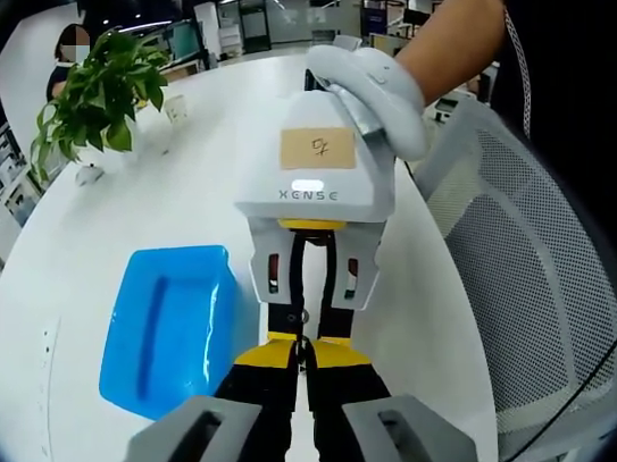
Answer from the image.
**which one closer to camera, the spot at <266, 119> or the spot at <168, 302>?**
the spot at <266, 119>

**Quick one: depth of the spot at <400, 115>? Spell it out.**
seven centimetres

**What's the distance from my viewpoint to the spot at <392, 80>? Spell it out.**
seven centimetres

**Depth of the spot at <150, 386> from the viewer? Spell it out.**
sixteen centimetres

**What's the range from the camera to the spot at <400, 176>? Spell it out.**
thirty-five centimetres

